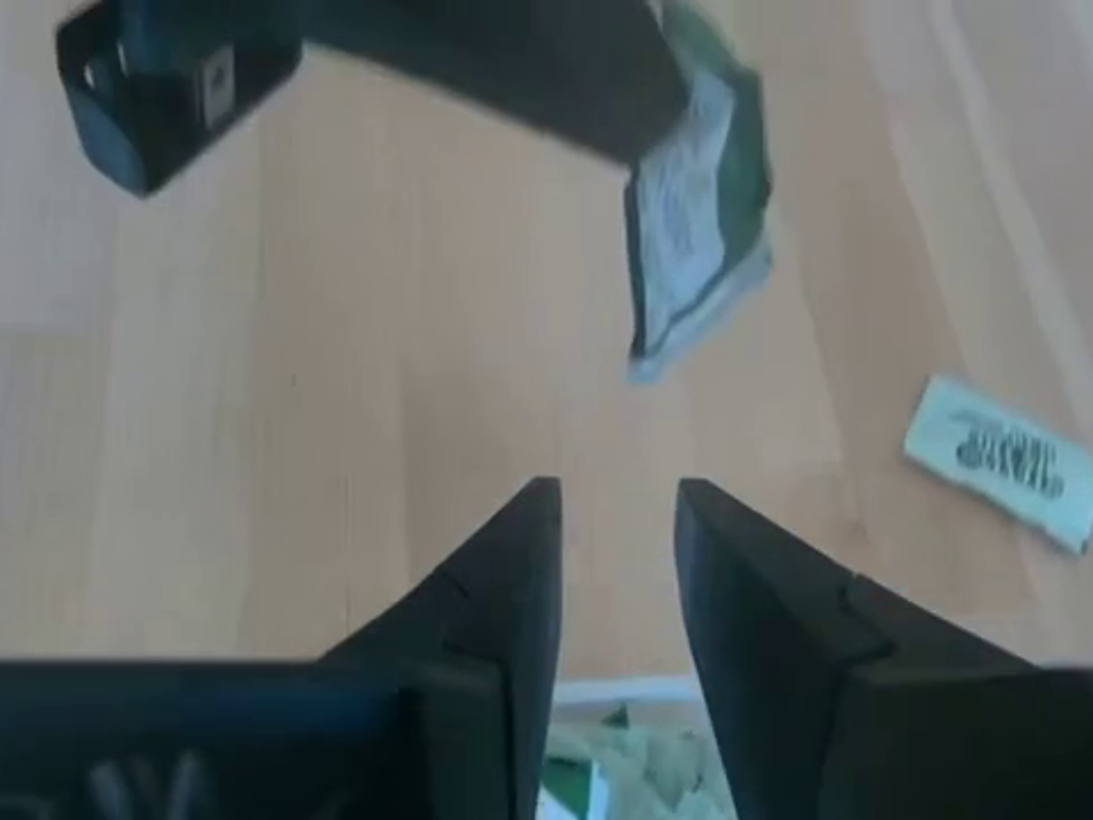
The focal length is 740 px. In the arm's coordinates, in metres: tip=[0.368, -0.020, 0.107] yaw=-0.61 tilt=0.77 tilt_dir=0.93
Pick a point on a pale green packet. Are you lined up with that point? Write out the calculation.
Pale green packet: at (978, 443)
Where the gripper would land if lowered vertically: (566, 635)
Gap right in the picture ≈ 0.137 m
Gap up in the picture ≈ 0.060 m
Picture right, in the arm's axes = (cos(yaw), sin(yaw)) = (cos(-0.61), sin(-0.61)) = (0.820, -0.573)
Picture up, in the arm's axes = (-sin(yaw), cos(yaw)) = (0.573, 0.820)
Move = gap right × picture right + gap up × picture up = 0.137 × (0.820, -0.573) + 0.060 × (0.573, 0.820) = (0.147, -0.029) m
Target = tip + move = (0.368, -0.020) + (0.147, -0.029) = (0.515, -0.049) m
Length of the move = √(0.147² + (-0.029)²) = 0.150 m
Lined up (within 0.02 m)? 0.150 ≥ 0.02, so no
